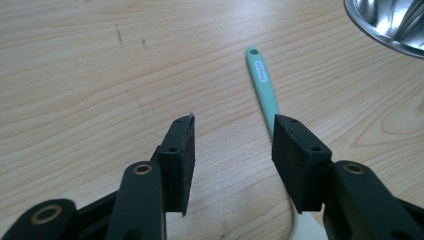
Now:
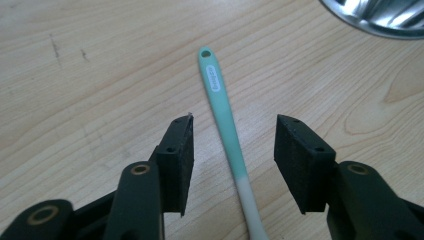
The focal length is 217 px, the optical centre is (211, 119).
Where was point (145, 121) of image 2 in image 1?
[195, 101]
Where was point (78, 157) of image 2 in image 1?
[131, 124]
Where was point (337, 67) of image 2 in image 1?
[372, 76]
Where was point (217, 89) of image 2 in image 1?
[264, 80]
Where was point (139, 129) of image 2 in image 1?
[190, 107]
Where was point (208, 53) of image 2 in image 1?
[256, 52]
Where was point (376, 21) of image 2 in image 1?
[408, 43]
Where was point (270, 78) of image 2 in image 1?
[311, 78]
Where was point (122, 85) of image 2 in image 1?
[176, 69]
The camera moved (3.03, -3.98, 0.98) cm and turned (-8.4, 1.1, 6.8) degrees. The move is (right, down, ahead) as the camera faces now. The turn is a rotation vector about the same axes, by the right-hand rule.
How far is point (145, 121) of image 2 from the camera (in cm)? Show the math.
Same point in image 1: (195, 101)
Lens distortion: small
Corrected for the turn = (195, 101) rotated by (8.4, -1.1, -6.8) degrees = (186, 71)
Parallax in y = 71 − 121 = -50 px
Pixels from centre = 71 − 119 = -48 px
Depth = (focal length × move down − pixels from centre × move ahead) ÷ parallax = (217 × (-3.98) − (-48) × 0.98) ÷ (-50) = (-863.66 − (-47.04)) ÷ (-50) = -816.62 ÷ (-50) = 16.3 cm
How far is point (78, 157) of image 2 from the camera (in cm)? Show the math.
Same point in image 1: (131, 124)
Lens distortion: small
Corrected for the turn = (131, 124) rotated by (8.4, -1.1, -6.8) degrees = (125, 102)
Parallax in y = 102 − 157 = -55 px
Pixels from centre = 102 − 119 = -17 px
Depth = (focal length × move down − pixels from centre × move ahead) ÷ parallax = (217 × (-3.98) − (-17) × 0.98) ÷ (-55) = (-863.66 − (-16.66)) ÷ (-55) = -847 ÷ (-55) = 15.4 cm
